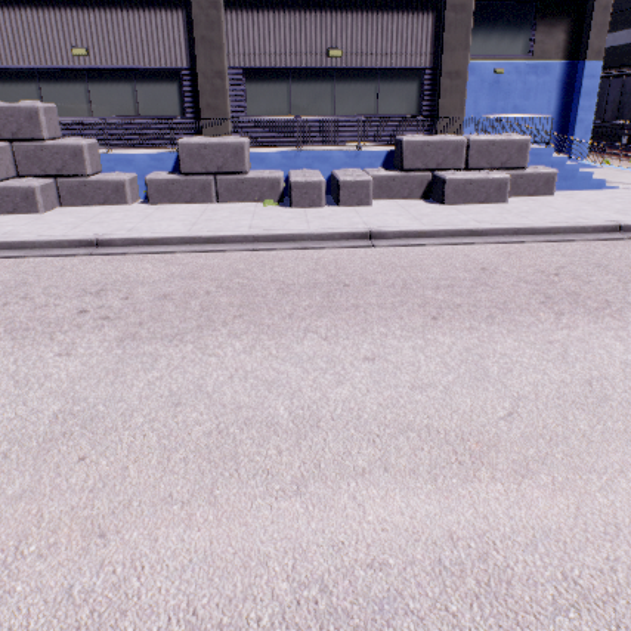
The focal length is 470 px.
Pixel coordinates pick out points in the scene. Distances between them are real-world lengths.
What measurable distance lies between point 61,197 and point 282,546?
13176mm

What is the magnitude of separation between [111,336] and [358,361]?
336 centimetres

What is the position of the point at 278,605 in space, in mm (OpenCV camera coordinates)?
(-221, 1756, 3121)

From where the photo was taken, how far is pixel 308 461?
425cm

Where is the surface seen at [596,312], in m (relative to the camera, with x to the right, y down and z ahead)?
(4.19, -0.07, 6.99)

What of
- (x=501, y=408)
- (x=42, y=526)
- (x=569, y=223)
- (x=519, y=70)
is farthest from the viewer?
(x=519, y=70)

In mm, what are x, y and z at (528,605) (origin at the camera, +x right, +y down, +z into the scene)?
(1310, 1753, 3080)

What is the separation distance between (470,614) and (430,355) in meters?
3.18

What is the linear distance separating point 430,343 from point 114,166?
12.0m

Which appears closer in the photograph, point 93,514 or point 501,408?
point 93,514

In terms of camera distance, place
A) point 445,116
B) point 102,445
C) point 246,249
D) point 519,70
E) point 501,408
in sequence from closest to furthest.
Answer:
point 102,445
point 501,408
point 246,249
point 445,116
point 519,70

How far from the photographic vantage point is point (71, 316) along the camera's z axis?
7108mm

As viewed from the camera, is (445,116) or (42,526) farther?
(445,116)

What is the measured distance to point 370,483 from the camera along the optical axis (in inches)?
158

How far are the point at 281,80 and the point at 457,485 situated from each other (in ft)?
47.8

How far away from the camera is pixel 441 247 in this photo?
10235 mm

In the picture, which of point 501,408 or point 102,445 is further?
point 501,408

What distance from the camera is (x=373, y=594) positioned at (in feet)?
10.4

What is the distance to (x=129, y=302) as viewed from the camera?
7.60m

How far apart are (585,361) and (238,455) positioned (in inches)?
166

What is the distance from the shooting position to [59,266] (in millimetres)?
9307

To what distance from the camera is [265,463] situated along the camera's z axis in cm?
425

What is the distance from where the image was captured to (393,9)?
46.7ft
